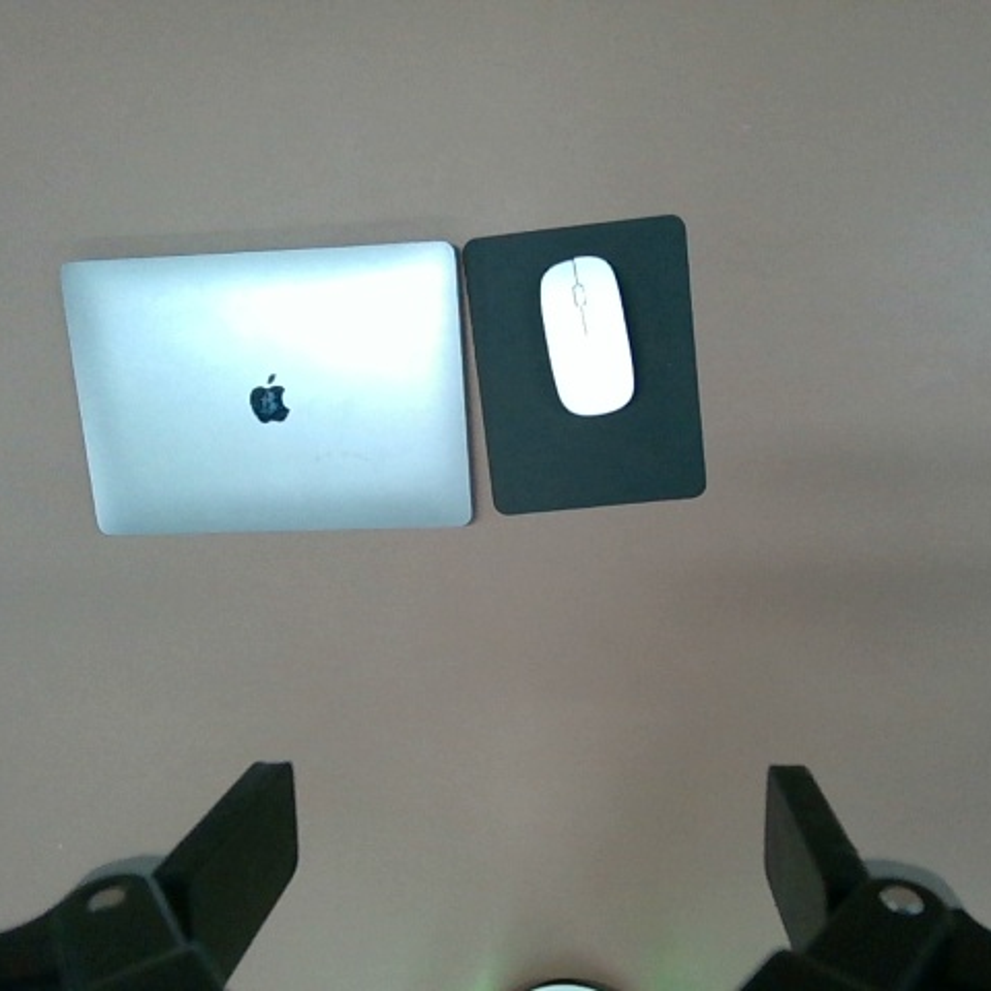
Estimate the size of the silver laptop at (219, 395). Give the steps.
Physical span ~ 30.5 cm
Opposite edges: (79, 403), (462, 383)
Span in the image = sqrt((462 - 79)**2 + (403 - 383)**2) = 384 px
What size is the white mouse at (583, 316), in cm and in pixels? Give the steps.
Physical span ~ 11.3 cm
Opposite edges: (574, 259), (599, 414)
Span in the image = sqrt((599 - 574)**2 + (414 - 259)**2) = 157 px
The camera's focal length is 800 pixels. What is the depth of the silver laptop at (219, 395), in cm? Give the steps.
Distance = focal length * physical span / span in the image = 800 * 30.5 / 384 = 63.5 cm
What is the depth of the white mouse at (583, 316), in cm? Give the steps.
Distance = focal length * physical span / span in the image = 800 * 11.3 / 157 = 57.6 cm
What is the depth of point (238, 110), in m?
0.58
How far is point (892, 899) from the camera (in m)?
0.10
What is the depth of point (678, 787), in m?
0.66
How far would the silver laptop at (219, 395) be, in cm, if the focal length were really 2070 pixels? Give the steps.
Distance = focal length * physical span / span in the image = 2070 * 30.5 / 384 = 164.4 cm
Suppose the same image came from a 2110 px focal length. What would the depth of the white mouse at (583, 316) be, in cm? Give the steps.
Distance = focal length * physical span / span in the image = 2110 * 11.3 / 157 = 151.9 cm
